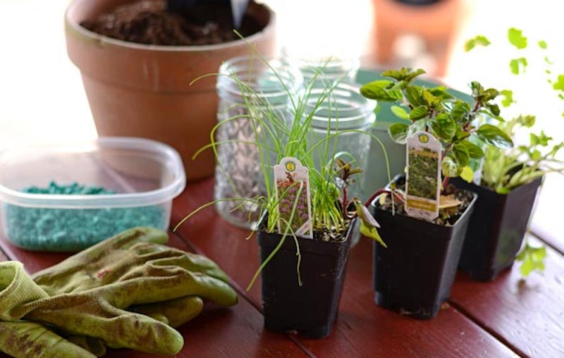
The glass mason jar at (248, 130) is how far from the camera (centimetres)? Tell me briefly.
Somewhere near 110.2 cm.
depth of pixel (39, 220)
(in centimetres) Tell me briefly.
It's roughly 104.6 cm from the lens.
need distance the green gardening glove at (128, 264) to the small black plant pot at (417, 261)
(in centimetres) Tell me briefly.
That's roughly 21.9 cm.
Camera distance of the green gardening glove at (128, 264) (centimetres)? Tell me briefly.
About 97.2 cm.
Estimate how far from the lens the leafy green plant at (307, 155) is. (in centimetres) Tell me briefly.
It's 93.2 cm away.
Could you work out the distance between pixel (25, 227) and the leafy green plant at (307, 155) (centimetres)? Tell me briefly.
roughly 26.2 cm
Please compare the small black plant pot at (417, 261) and pixel (76, 126) and say which is nearer to the camera. Tell me briefly.
The small black plant pot at (417, 261) is nearer.
